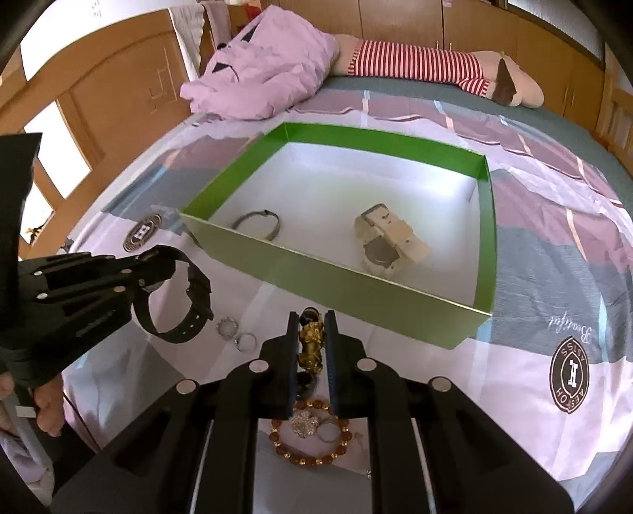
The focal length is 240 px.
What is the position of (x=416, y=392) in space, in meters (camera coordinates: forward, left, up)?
(0.067, -0.035, -0.045)

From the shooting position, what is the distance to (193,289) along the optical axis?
0.420ft

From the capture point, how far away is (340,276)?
0.15 metres

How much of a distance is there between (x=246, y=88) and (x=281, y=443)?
656mm

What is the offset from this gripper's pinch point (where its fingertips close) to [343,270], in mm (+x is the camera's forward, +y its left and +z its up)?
(17, -17, 29)

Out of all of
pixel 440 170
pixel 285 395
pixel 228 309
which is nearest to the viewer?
pixel 285 395

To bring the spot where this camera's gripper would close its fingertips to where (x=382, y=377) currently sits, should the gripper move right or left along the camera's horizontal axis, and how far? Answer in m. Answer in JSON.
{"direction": "right", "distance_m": 0.021}

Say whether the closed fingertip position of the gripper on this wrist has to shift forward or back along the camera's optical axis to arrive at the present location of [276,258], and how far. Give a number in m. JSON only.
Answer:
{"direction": "forward", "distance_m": 0.048}

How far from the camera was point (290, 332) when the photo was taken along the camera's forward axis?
100 millimetres

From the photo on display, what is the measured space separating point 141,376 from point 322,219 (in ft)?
0.86

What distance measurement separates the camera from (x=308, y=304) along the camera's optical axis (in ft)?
0.69

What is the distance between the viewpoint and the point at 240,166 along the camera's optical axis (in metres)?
0.26

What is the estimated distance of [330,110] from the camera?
1.586ft

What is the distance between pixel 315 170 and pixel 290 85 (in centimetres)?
36.8

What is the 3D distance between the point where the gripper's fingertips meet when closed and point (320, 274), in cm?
4.3

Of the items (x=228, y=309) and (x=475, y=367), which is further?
(x=228, y=309)

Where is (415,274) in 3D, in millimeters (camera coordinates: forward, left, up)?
(211, -95, -16)

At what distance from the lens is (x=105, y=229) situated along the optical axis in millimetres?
353

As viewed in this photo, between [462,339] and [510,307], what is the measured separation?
0.09 metres

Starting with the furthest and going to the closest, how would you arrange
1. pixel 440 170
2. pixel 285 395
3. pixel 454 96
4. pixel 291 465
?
1. pixel 454 96
2. pixel 440 170
3. pixel 291 465
4. pixel 285 395

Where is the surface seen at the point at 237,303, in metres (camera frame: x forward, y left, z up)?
(0.220, 0.072, -0.044)

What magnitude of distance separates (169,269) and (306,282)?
104mm

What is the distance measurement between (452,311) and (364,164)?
22.8 cm

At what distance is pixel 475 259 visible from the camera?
0.17 metres

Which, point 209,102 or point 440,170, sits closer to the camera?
point 440,170

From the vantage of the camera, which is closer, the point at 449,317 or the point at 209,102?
the point at 449,317

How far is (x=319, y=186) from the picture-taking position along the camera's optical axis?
30.8 centimetres
